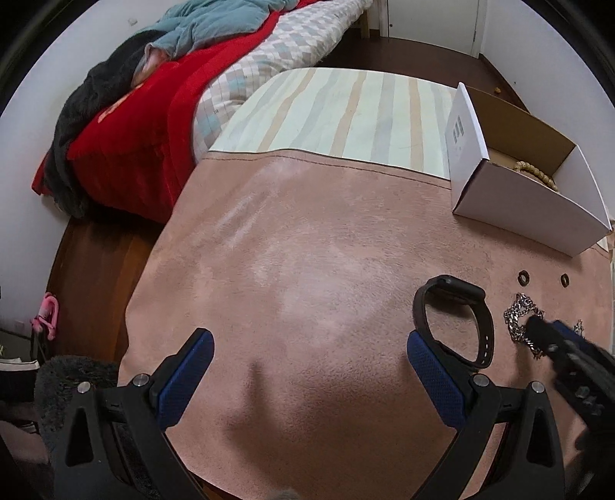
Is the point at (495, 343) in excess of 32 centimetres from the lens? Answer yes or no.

No

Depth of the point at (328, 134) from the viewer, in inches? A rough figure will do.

9 inches

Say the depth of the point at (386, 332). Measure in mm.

152 millimetres

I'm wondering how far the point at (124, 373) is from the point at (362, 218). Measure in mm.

275 millimetres

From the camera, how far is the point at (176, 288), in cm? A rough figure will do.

19 centimetres

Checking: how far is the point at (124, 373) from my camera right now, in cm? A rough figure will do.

16 centimetres

